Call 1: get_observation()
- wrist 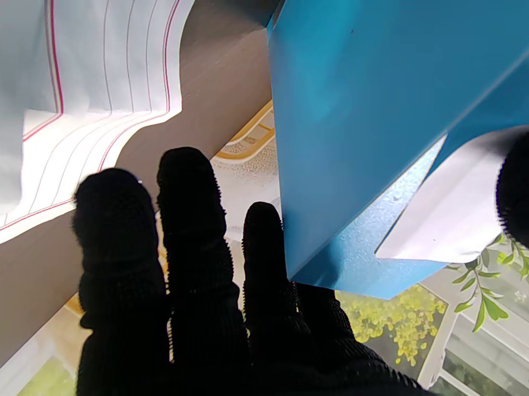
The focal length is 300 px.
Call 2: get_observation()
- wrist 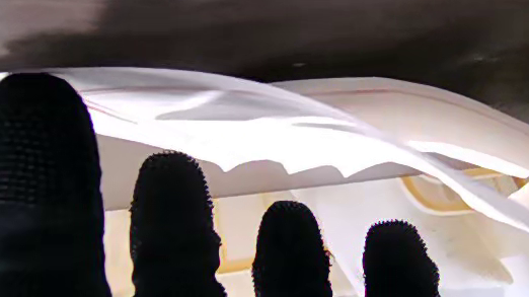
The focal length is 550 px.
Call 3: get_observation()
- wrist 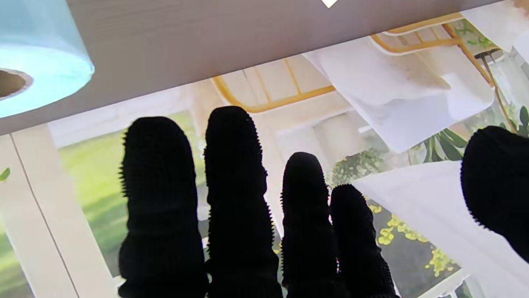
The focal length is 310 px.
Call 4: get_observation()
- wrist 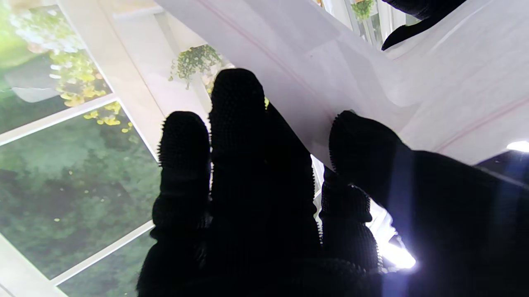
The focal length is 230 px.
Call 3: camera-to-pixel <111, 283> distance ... 39.8 centimetres.
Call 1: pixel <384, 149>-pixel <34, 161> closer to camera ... Pixel <384, 149>.
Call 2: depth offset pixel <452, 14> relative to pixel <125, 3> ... 2.5 centimetres.
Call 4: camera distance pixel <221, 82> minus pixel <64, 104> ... -22.9 centimetres.
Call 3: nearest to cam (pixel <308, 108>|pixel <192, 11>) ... Pixel <192, 11>.
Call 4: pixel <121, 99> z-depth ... 35.4 centimetres.
